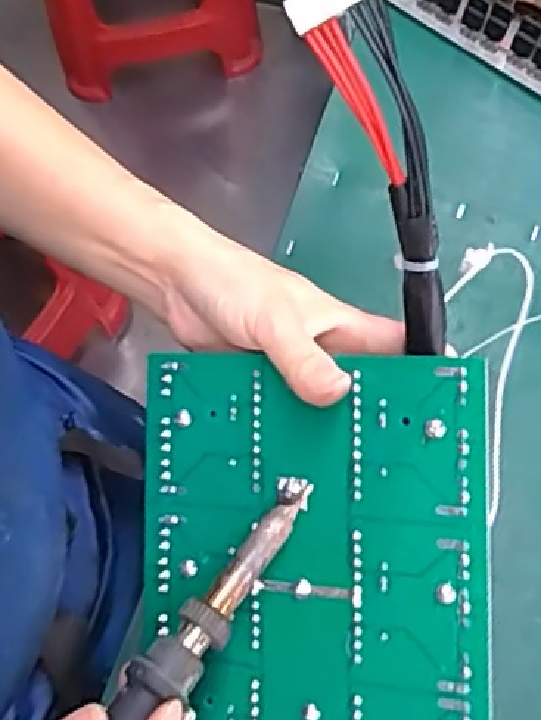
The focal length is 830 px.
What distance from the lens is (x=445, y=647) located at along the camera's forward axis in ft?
1.039

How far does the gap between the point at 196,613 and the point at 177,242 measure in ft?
0.481

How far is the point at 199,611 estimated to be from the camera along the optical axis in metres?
0.296

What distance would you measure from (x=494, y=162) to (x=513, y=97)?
61mm

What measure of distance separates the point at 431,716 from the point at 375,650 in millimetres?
30

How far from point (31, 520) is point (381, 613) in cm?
13.4

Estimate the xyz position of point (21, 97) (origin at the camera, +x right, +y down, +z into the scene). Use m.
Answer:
(-0.115, -0.121, 0.374)

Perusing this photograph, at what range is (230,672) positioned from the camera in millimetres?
346

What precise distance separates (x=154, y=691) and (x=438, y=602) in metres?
0.107

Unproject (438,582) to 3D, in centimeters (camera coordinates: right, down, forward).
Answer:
(6.2, 8.1, 31.6)

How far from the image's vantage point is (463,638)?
0.315 m

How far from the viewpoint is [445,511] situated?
0.314 m

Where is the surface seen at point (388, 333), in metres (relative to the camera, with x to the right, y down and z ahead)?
(0.051, -0.012, 0.356)

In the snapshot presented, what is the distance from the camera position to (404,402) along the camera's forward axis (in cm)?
31.8

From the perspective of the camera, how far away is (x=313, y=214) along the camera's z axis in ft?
1.776

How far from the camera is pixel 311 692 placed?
1.098ft

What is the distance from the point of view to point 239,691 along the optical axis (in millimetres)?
345

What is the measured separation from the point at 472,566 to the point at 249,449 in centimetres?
9.5
